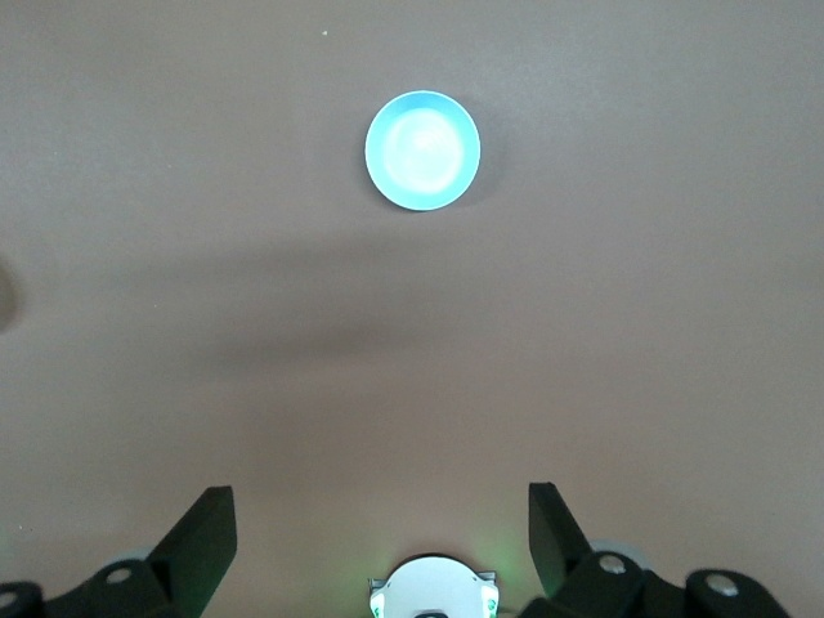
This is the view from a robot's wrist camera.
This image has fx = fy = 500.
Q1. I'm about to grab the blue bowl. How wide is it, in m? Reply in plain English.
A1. Approximately 0.124 metres.

